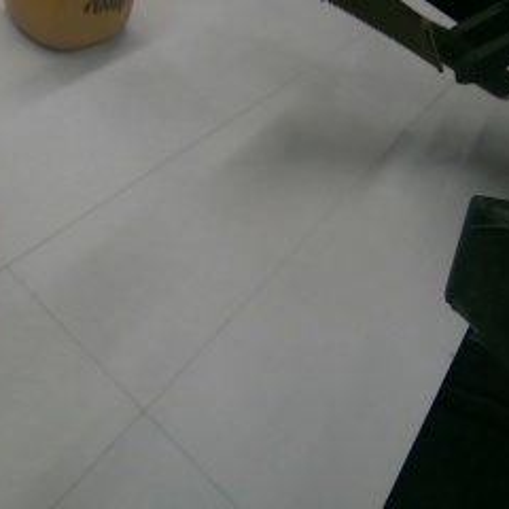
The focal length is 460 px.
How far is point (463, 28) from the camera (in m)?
0.311
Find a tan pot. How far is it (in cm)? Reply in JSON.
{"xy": [66, 24], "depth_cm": 28.2}
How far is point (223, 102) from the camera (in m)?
0.325
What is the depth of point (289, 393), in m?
0.224
